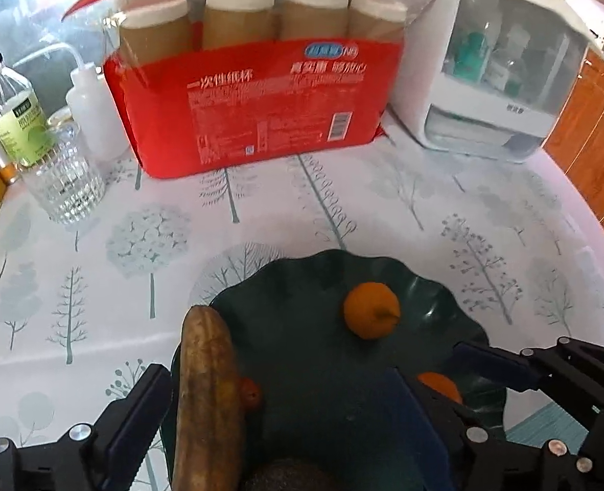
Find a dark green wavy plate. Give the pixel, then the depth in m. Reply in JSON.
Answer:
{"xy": [303, 348], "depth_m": 0.213}

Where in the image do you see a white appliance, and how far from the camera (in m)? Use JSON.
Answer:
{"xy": [496, 67], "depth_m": 0.290}

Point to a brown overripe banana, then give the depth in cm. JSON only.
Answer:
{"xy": [207, 420], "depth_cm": 13.0}

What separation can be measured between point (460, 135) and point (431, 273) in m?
0.233

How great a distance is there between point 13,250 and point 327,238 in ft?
1.158

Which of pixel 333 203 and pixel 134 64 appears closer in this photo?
pixel 134 64

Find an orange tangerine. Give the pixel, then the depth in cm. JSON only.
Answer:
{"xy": [372, 309], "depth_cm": 20.8}

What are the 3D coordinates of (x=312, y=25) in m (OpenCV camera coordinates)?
(0.013, -0.190, 0.223)

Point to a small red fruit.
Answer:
(250, 394)

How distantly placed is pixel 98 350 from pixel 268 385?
5.48 inches

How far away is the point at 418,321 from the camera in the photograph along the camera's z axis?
22.6 centimetres

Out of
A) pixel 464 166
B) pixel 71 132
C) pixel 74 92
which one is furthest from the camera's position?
pixel 464 166

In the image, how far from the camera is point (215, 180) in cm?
31.9

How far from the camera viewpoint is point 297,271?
23.2 cm

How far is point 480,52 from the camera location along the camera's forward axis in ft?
0.981

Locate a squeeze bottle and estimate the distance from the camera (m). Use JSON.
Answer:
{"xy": [92, 108], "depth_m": 0.276}

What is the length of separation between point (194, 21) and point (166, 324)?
243mm

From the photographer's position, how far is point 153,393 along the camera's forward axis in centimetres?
8.7

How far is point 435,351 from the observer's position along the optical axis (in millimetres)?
215

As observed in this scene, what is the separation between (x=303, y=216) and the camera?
29.7 centimetres

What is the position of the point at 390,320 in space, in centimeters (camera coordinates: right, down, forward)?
(6.2, 5.1, 20.8)

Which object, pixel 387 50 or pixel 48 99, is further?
pixel 48 99

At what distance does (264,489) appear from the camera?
0.117 metres
